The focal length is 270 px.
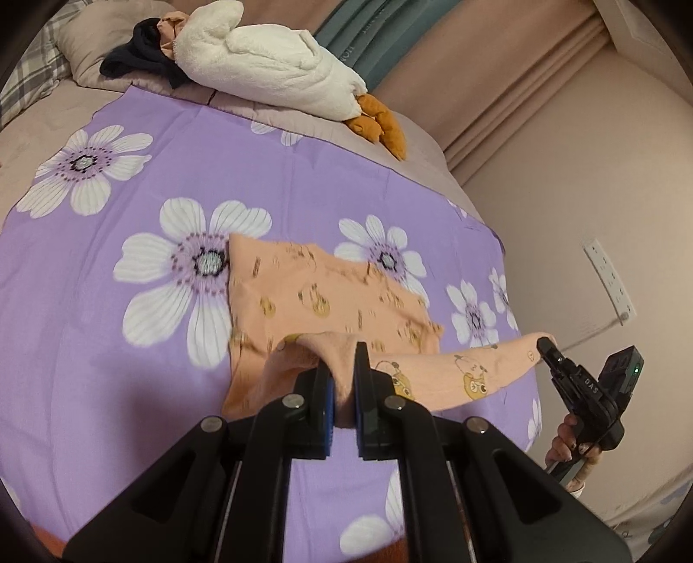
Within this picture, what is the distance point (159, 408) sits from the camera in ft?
0.58

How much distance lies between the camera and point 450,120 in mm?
1221

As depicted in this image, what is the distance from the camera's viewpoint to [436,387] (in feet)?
0.51

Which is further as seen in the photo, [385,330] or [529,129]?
[529,129]

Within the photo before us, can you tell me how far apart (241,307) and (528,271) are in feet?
4.63

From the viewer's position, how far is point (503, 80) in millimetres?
971

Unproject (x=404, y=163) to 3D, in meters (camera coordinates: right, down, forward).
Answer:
(0.191, -0.405, 0.817)

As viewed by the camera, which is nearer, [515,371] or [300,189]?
[515,371]

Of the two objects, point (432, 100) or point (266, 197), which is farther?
point (432, 100)

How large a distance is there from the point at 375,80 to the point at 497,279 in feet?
3.63

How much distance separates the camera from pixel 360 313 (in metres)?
0.39

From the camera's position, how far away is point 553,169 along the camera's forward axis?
1.07 m

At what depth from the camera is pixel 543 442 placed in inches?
32.10

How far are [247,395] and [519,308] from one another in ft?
4.58

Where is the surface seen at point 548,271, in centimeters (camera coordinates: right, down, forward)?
(103.0, -6.2, 107.4)

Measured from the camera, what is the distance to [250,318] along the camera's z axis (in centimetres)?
26.0

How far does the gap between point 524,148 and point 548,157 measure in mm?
185

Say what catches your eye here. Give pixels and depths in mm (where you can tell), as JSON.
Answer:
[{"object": "peach bear-print garment", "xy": [320, 298], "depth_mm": 363}, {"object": "dark garment", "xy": [138, 59]}, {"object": "beige pillow", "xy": [87, 39]}, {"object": "purple floral sheet", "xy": [108, 354]}]
